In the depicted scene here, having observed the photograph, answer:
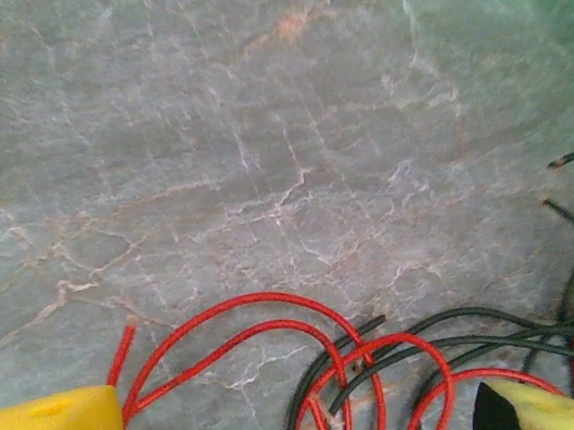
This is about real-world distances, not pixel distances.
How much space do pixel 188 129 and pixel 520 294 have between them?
16.5 centimetres

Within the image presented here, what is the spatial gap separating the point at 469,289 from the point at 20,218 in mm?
188

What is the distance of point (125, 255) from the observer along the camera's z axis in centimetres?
19.2

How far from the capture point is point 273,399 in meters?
0.190

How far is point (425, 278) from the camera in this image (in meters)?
0.214

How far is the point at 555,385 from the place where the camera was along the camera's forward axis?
0.700ft

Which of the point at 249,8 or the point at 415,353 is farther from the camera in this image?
the point at 249,8

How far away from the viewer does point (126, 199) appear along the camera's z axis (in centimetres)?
19.8

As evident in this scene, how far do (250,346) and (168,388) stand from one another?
0.034 meters

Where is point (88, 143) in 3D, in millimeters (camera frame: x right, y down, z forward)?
(-81, -29, 200)

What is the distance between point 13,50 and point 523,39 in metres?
0.243

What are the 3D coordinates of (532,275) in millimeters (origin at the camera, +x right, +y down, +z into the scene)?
(113, 28, 224)

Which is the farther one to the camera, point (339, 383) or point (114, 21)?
point (114, 21)

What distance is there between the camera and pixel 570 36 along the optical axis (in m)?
0.262

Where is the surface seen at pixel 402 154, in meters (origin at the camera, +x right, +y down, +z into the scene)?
(0.053, -0.028, 0.226)

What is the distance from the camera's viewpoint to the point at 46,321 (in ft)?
0.595

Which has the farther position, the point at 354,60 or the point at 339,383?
the point at 354,60

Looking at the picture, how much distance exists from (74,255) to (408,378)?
5.62 inches

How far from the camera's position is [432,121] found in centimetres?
23.3

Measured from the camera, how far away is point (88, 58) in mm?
209
